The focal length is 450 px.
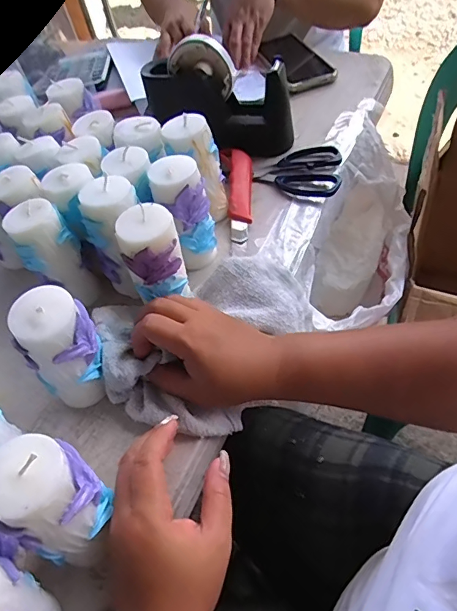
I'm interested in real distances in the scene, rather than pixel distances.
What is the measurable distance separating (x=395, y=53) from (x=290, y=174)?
2.094m

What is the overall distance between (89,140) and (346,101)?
377 mm

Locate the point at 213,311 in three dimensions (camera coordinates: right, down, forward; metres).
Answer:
(-0.012, 0.005, 0.378)

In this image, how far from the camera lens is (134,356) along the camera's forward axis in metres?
0.371

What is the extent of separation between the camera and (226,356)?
34.0 cm

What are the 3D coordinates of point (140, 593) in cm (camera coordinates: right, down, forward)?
(-5.1, 16.8, 26.0)

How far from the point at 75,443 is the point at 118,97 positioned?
0.509m

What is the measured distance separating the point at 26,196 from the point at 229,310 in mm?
222

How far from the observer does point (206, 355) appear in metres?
0.336

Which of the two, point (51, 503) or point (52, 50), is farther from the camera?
point (52, 50)

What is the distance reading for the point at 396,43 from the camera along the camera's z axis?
2.242 metres

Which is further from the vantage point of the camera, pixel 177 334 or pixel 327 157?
pixel 327 157

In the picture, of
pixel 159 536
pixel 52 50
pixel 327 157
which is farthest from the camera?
pixel 52 50

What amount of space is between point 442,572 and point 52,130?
0.522m

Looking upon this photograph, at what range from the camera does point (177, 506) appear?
338mm

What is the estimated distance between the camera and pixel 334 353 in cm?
34.7

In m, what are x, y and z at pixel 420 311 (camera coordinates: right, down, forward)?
(0.230, 0.007, 0.533)

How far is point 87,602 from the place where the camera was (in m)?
0.302

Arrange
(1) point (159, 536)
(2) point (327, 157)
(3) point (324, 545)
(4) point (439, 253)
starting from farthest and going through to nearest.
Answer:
(4) point (439, 253) → (2) point (327, 157) → (3) point (324, 545) → (1) point (159, 536)

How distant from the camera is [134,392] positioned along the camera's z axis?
1.223 ft

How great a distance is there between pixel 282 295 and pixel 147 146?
20.3 cm

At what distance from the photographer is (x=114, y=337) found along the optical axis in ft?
1.229

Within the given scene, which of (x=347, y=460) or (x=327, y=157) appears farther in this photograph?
(x=327, y=157)
